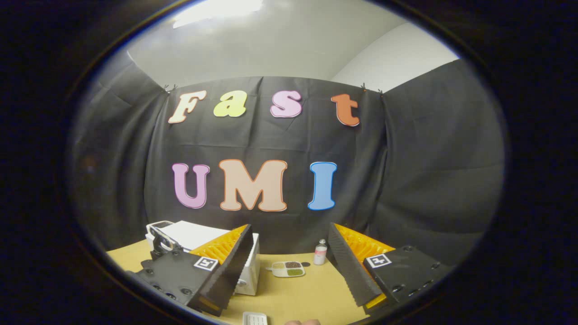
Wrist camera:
i need the depth for the spot at (351, 125)
Measure in cm. Digits only. -> 87.0
Does the small bottle @ (320, 253) lie beyond 100 cm of the camera? -> no
Which is at a greater distance from the camera, the spot at (293, 165) or the microwave @ (187, 234)? -> spot at (293, 165)
